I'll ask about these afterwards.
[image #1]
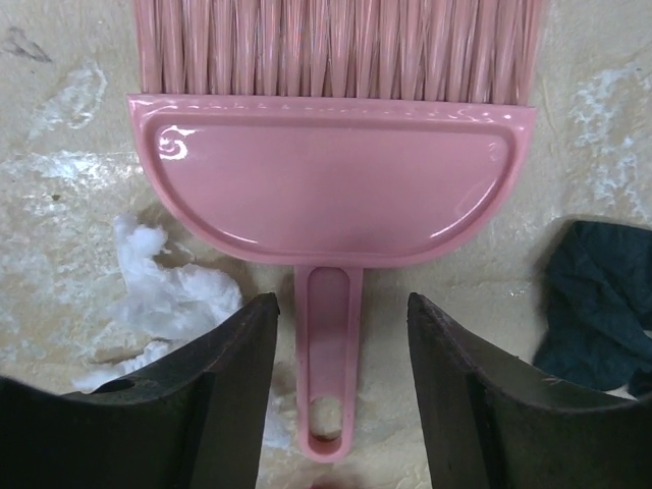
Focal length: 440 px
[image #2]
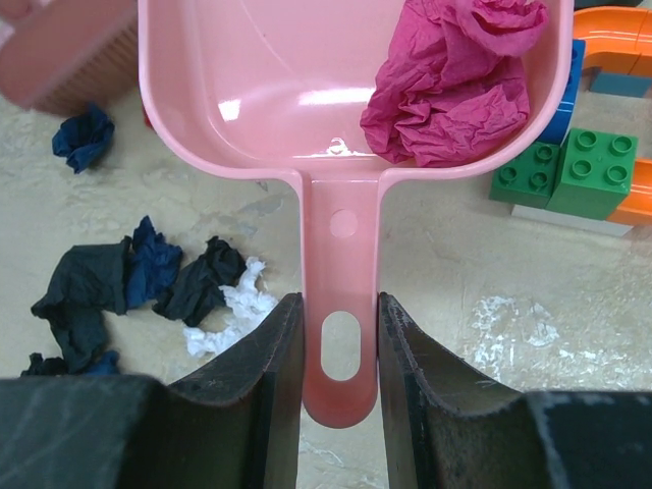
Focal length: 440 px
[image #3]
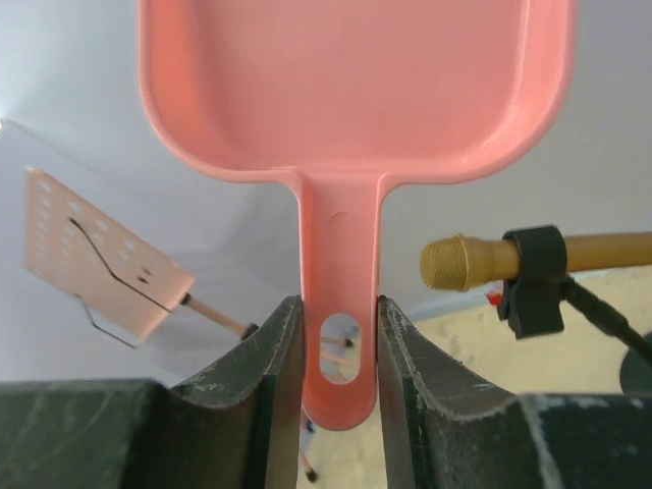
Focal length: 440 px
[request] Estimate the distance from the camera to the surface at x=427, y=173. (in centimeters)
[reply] 13.6 cm.
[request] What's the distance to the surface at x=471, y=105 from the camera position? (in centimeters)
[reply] The depth is 15.3 cm.
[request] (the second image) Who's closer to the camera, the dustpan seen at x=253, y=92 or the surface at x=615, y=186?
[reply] It looks like the dustpan seen at x=253, y=92 is nearer.
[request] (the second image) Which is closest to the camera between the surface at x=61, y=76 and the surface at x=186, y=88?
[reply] The surface at x=186, y=88 is closer to the camera.
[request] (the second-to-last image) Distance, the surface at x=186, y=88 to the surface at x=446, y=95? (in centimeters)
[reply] They're about 9.2 cm apart.
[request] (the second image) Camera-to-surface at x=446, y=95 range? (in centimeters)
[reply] The surface at x=446, y=95 sits about 13.8 cm away.
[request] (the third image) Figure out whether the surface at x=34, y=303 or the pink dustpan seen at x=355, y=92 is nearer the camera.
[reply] The pink dustpan seen at x=355, y=92, I think.
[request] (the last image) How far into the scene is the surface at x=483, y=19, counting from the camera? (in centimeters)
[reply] The depth is 14.8 cm.
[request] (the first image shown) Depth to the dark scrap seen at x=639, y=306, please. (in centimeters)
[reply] Estimated at 13.2 cm.
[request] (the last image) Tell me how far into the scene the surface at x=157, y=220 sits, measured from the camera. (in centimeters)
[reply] Depth: 102.8 cm.
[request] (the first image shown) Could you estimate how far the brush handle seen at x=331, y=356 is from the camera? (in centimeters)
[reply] 16.0 cm from the camera.
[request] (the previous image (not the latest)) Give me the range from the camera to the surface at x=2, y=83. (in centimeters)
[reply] It's about 30.1 cm away.
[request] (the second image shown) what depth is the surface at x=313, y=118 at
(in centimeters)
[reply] Its depth is about 16.5 cm.
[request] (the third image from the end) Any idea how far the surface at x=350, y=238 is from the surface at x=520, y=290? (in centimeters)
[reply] Roughly 6.5 cm.
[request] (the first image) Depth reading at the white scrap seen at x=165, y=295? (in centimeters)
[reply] 15.6 cm from the camera.
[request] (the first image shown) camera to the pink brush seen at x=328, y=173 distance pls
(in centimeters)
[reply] 13.7 cm or so.
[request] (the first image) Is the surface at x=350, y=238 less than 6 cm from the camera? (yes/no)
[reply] no
